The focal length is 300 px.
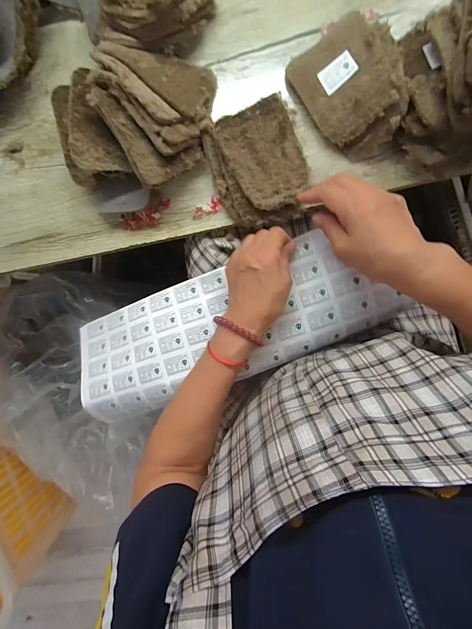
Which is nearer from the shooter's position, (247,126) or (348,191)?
(348,191)

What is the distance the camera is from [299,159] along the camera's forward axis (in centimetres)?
37.6

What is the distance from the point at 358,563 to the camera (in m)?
0.15

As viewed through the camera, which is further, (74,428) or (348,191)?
(74,428)

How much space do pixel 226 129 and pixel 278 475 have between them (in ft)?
1.26

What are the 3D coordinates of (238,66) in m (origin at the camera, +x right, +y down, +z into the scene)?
(0.004, -0.332, 0.399)

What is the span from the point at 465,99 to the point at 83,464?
92.1cm

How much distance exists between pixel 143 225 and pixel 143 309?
118mm

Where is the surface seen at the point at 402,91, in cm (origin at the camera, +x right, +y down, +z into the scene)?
(18.7, -25.1, 33.5)

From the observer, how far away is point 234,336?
12.83 inches

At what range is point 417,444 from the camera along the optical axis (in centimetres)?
19.0

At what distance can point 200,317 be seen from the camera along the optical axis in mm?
403

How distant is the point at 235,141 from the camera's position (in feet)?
1.22

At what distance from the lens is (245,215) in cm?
38.9

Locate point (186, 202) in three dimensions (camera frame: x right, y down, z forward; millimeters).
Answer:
(-69, -156, 412)

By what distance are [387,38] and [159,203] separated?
329 millimetres

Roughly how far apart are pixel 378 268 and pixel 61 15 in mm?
539

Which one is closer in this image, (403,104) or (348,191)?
(348,191)

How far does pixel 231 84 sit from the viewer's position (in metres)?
0.40

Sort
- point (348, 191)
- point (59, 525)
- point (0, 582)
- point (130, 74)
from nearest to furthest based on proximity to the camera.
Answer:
1. point (348, 191)
2. point (130, 74)
3. point (0, 582)
4. point (59, 525)

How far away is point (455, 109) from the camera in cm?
31.5

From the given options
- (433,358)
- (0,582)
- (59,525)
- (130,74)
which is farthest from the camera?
(59,525)

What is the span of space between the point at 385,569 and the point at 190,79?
1.647 feet
